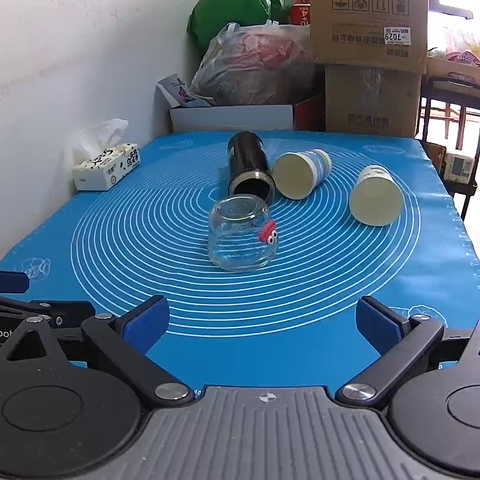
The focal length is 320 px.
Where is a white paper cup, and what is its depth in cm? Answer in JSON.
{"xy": [376, 199], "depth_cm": 38.2}
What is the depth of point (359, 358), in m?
0.241
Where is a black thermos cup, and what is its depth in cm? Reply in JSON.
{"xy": [248, 166], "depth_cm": 43.2}
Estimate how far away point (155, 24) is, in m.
0.720
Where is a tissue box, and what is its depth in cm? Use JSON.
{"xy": [97, 174], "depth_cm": 53.4}
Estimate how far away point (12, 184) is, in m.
0.414
